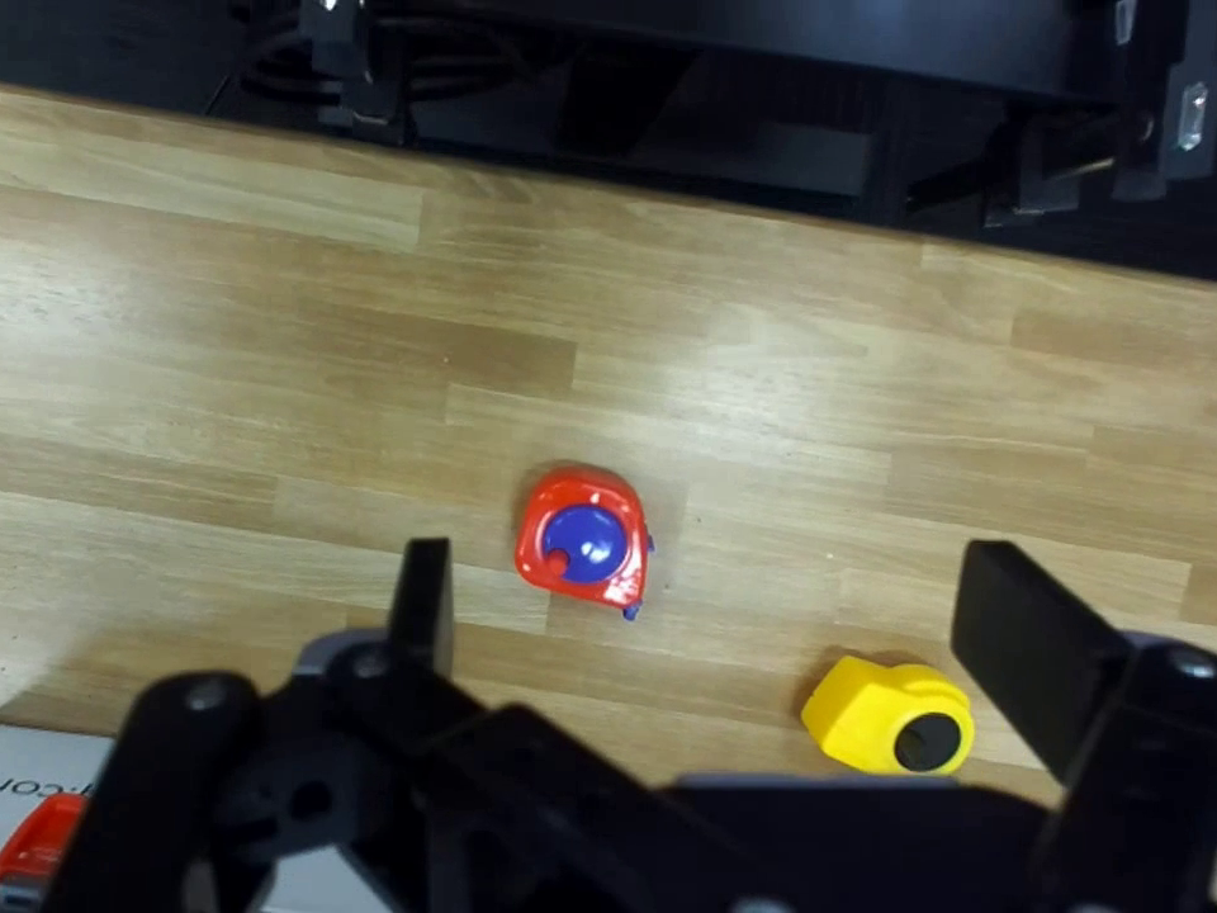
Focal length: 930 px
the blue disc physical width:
1.4 inches
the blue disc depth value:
15.1 inches
